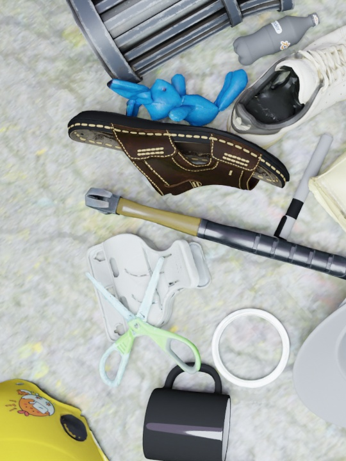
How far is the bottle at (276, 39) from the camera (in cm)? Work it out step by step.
Opposite edges: (236, 54), (318, 17)
True size across the line of sight ≈ 11.2 cm
Apparent size = √((318 − 236)² + (54 − 17)²) = 90 px
Focal length ≈ 590 px
Depth = focal length × true size / apparent size = 590 × 11.2 / 90 = 73.4 cm
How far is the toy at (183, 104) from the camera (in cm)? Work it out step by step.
Opposite edges: (107, 86), (247, 76)
True size across the line of sight ≈ 17.0 cm
Apparent size = √((247 − 107)² + (86 − 76)²) = 140 px
Depth = focal length × true size / apparent size = 590 × 17.0 / 140 = 71.6 cm
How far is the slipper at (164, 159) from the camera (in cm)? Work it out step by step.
Opposite edges: (68, 135), (287, 170)
True size across the line of sight ≈ 26.1 cm
Apparent size = √((287 − 68)² + (170 − 135)²) = 222 px
Depth = focal length × true size / apparent size = 590 × 26.1 / 222 = 69.4 cm
